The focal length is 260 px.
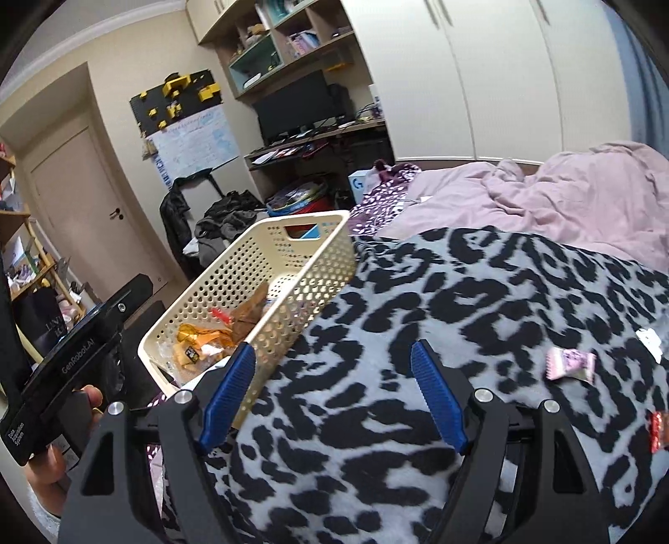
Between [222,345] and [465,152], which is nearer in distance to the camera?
[222,345]

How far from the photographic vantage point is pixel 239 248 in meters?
0.395

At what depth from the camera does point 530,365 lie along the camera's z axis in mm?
142

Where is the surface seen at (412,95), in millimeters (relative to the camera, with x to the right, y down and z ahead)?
(376, -862, 966)

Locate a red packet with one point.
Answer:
(657, 431)

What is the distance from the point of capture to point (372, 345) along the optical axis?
214 mm

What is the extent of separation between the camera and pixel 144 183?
4.888 feet

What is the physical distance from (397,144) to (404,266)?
1.183 metres

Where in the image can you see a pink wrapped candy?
[570, 364]

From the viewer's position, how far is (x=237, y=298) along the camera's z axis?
393 millimetres

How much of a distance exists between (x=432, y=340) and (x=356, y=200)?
4.497ft

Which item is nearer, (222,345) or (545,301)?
(545,301)

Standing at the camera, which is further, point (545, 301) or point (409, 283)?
point (409, 283)

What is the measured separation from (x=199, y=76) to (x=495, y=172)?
2353 millimetres

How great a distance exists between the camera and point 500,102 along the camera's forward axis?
73.2cm

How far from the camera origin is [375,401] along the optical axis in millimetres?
172

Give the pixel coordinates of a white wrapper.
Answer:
(650,339)

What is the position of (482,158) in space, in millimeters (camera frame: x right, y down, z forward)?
(693, -548, 965)

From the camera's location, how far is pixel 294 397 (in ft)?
0.634

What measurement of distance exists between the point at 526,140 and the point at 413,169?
24.15 inches
